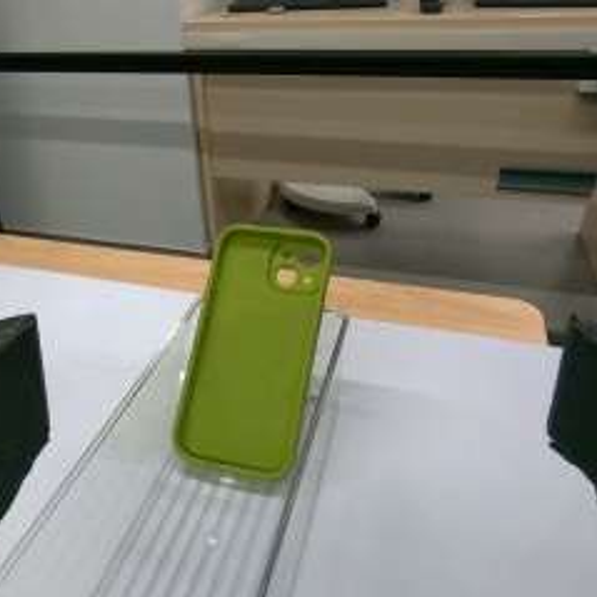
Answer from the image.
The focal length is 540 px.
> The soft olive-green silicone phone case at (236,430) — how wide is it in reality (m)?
0.074 meters
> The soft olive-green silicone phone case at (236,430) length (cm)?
15.2 centimeters
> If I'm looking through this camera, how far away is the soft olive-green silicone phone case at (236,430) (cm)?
32.5 centimeters
